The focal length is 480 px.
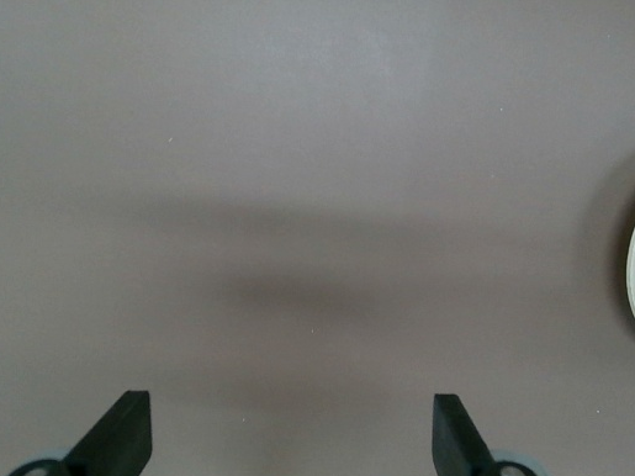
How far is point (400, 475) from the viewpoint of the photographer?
63.6cm

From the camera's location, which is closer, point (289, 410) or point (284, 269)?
point (284, 269)

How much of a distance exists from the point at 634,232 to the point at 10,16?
71.6cm

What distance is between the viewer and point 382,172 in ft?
1.77

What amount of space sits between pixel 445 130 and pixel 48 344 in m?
0.54

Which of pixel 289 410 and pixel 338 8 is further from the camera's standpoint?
pixel 289 410

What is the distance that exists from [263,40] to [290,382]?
1.330 feet

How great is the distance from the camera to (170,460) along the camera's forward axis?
62.9 cm

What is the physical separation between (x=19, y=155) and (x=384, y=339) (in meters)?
0.47

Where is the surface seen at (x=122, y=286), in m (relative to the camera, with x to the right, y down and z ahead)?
(-0.231, 0.058, 0.571)

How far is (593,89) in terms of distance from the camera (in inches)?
20.41

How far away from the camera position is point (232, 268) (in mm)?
565

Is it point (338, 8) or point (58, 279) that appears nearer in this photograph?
point (338, 8)

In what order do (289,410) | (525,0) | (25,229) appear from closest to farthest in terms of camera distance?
(525,0) < (25,229) < (289,410)

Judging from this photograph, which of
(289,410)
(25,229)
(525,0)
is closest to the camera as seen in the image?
(525,0)

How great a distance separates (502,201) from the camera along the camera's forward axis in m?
0.55

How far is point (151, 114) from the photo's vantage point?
0.52 metres

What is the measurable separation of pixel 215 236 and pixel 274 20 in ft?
0.81

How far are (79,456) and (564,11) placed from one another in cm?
58.0

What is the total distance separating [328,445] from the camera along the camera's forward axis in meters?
0.62

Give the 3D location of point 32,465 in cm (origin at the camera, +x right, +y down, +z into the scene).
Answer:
(-6.3, 5.0, 10.7)

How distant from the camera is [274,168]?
1.757ft

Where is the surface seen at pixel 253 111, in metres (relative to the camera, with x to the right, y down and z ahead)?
(-0.071, -0.139, 0.523)
